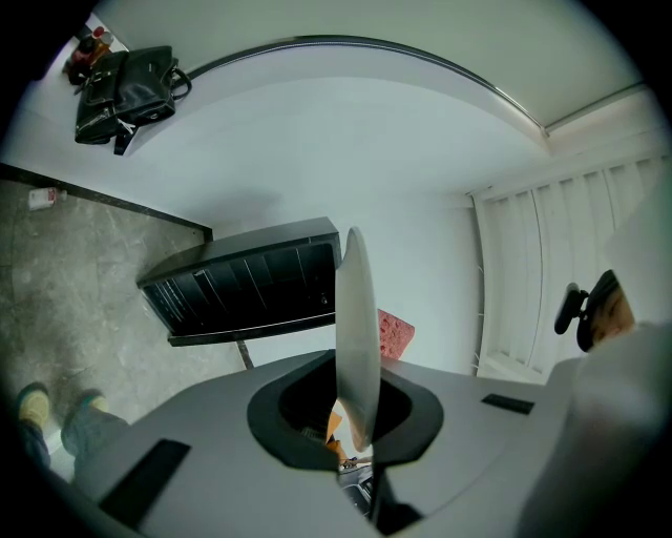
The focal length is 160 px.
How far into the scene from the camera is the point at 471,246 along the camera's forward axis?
1.441 metres

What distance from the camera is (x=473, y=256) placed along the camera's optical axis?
145.2 centimetres

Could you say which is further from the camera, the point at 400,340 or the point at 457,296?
the point at 457,296

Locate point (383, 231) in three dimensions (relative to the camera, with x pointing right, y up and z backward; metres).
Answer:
(0.366, 0.304, -1.295)

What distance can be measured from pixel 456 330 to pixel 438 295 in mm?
547

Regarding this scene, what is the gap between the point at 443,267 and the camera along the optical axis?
1.403 metres

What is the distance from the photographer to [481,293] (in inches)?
59.52

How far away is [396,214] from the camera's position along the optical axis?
1296 mm

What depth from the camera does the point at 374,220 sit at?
127.2 centimetres

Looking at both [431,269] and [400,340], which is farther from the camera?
[431,269]

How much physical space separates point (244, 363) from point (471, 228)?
8.864 feet

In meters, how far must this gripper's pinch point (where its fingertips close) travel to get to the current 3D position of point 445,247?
1.667

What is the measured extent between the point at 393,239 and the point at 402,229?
0.128 metres

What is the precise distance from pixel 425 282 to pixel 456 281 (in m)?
0.406

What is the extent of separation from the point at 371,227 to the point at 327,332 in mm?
937

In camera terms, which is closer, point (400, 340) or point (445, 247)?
point (400, 340)

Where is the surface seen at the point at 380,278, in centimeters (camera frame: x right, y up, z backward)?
(34.1, -9.7, -131.9)

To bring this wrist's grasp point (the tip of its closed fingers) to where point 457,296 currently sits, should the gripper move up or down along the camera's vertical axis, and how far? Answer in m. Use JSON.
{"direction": "down", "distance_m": 0.259}

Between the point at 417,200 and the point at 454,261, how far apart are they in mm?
724

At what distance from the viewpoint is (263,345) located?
1.163 metres

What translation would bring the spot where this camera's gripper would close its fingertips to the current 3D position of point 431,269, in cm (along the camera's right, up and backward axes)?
(85.1, 3.5, -127.4)

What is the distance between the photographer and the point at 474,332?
1.540 m

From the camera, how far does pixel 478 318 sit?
153.2cm

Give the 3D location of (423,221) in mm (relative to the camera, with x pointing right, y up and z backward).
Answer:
(772, 431, -1342)
